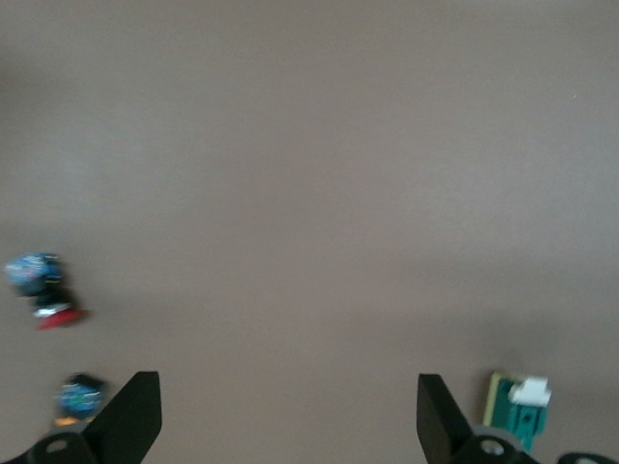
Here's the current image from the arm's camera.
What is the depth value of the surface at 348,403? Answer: 494 millimeters.
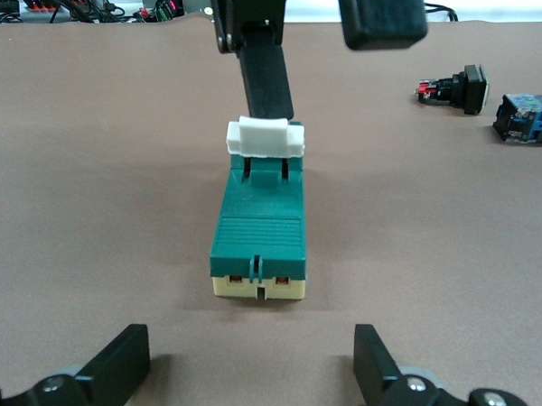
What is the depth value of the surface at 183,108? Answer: 352 millimeters.
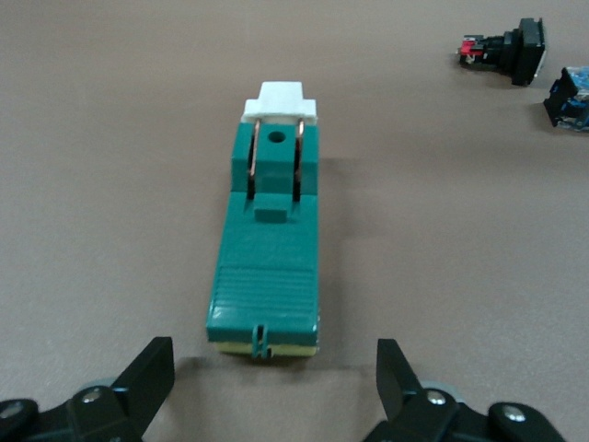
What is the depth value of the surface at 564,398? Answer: 147 millimeters.
